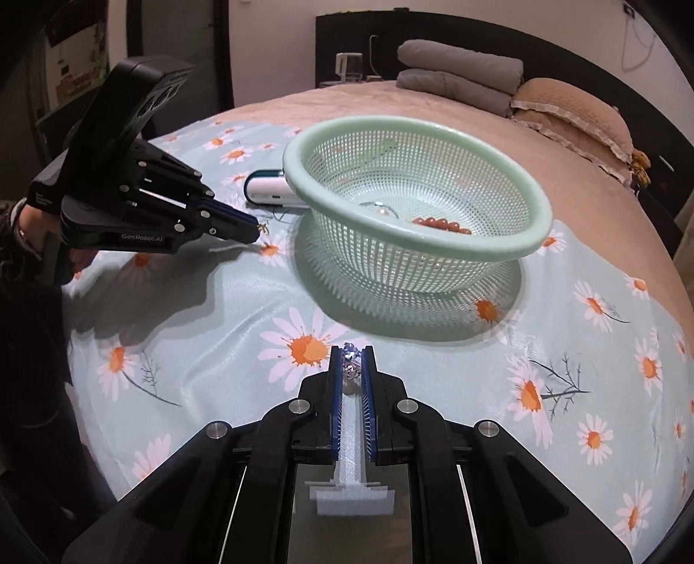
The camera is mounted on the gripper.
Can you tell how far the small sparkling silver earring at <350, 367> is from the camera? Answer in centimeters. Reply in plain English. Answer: Roughly 12.3cm from the viewpoint.
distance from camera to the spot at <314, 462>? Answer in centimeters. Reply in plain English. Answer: The depth is 6.7cm.
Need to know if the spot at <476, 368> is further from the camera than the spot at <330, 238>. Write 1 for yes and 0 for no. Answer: 0
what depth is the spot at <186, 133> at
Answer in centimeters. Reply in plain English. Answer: Roughly 49.2cm.
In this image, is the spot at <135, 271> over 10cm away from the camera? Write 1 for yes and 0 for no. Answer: 1
